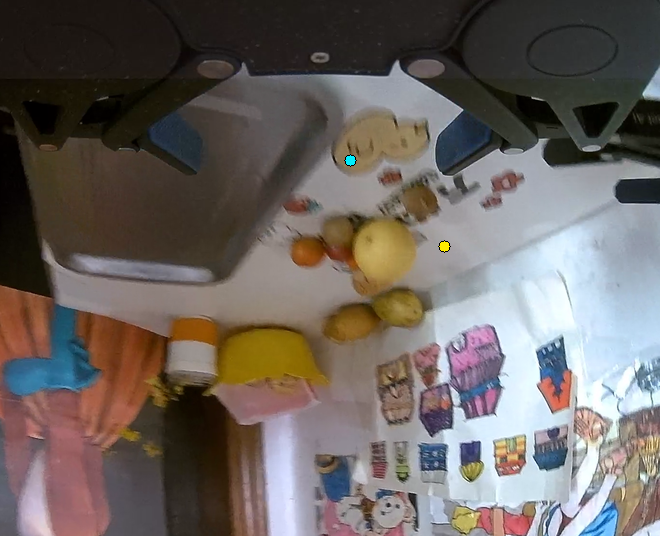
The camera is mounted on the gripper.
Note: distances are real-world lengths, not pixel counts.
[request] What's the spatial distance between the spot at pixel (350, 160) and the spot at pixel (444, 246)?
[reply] About 180 millimetres
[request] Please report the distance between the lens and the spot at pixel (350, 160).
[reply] About 251 millimetres
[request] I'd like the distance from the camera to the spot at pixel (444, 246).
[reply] About 382 millimetres
